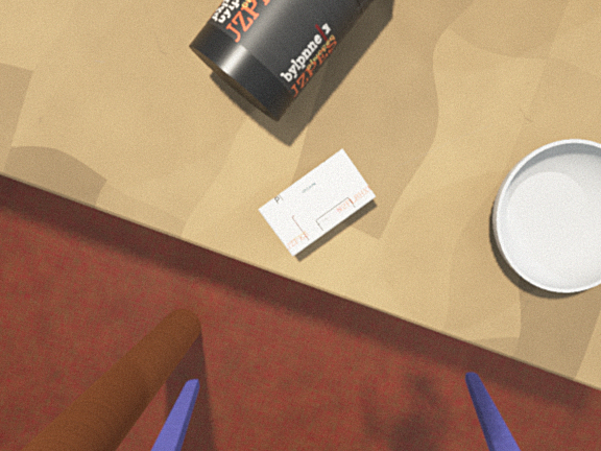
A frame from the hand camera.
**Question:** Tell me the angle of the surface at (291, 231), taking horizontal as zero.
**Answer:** 0 deg

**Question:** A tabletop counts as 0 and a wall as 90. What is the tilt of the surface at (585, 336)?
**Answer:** 0 deg

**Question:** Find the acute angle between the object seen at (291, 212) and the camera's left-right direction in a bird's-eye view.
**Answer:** 36 deg

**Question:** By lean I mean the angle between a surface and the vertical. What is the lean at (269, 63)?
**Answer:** 65 deg

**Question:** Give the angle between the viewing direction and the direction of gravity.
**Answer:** 4 deg

